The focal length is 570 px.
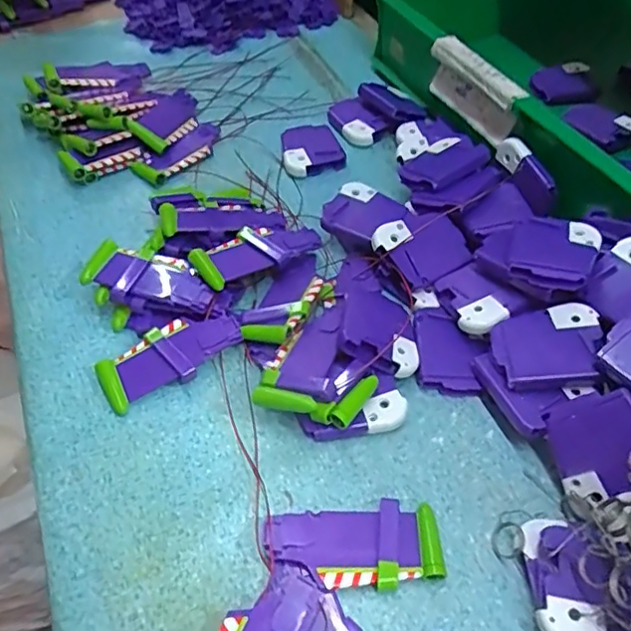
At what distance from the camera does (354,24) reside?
25.43 inches

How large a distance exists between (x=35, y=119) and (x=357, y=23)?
36.4cm

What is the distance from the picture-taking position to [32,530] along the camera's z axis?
0.633 meters

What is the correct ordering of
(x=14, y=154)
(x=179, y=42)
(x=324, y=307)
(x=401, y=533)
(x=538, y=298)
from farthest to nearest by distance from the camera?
(x=179, y=42), (x=14, y=154), (x=324, y=307), (x=538, y=298), (x=401, y=533)

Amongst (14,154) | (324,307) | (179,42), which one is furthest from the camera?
(179,42)

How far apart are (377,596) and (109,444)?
0.565 ft

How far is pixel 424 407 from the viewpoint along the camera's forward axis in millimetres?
347

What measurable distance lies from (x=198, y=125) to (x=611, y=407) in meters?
0.409

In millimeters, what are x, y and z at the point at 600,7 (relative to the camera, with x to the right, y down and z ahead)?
(348, -376, 690)

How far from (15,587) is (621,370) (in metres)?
0.684

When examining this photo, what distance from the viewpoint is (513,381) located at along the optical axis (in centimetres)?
32.1

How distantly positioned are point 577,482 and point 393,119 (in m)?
0.331

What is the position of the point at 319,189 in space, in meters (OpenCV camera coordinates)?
(0.004, -0.105, 0.473)

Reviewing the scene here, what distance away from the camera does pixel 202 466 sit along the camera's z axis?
1.065ft

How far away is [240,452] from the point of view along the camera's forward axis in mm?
330

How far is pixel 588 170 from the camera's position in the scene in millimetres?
405

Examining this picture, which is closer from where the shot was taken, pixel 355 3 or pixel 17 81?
pixel 17 81

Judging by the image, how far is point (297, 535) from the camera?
29.0cm

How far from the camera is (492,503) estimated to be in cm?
30.9

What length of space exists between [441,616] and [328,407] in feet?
0.386

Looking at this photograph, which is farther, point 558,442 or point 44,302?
point 44,302

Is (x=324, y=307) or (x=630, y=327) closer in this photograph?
(x=630, y=327)

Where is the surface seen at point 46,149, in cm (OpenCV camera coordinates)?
(-24.5, -15.1, 51.5)
